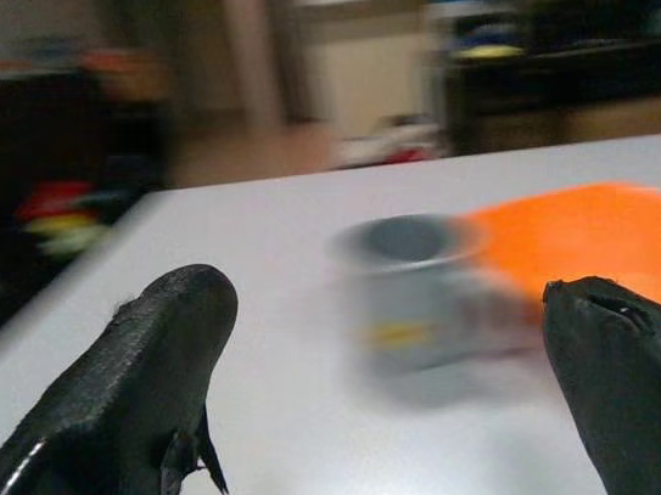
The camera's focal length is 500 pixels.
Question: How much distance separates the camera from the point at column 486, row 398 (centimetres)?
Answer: Around 30.4 cm.

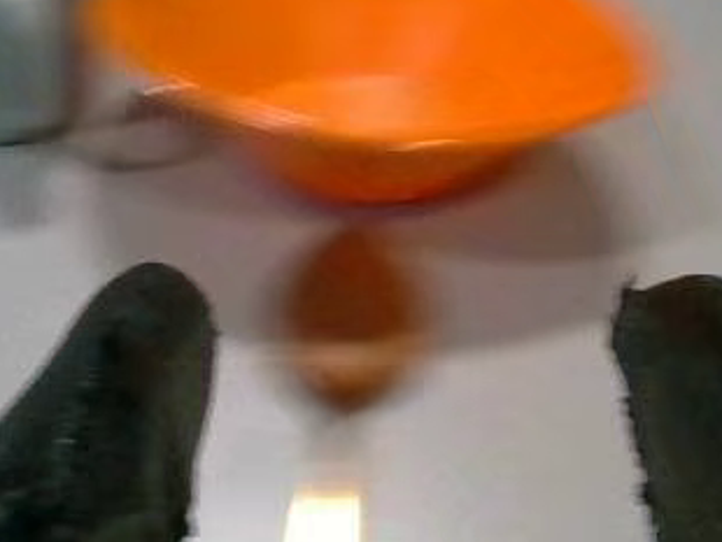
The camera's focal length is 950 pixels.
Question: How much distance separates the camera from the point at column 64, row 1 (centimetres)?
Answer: Around 31.1 cm.

